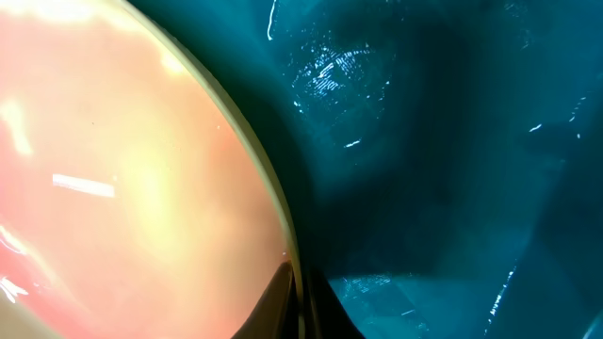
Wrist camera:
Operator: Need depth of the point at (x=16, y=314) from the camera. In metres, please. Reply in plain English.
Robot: I'd say 0.141 meters.
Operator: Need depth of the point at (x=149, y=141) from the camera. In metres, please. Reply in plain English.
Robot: I'd say 0.097 meters.
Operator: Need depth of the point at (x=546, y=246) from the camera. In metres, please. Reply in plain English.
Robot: I'd say 0.075 meters.
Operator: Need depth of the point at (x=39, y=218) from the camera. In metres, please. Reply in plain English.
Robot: I'd say 0.126 meters.
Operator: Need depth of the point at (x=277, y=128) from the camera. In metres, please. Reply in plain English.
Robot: I'd say 0.085 meters.
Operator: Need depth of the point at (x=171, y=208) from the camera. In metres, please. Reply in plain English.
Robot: I'd say 0.104 meters.
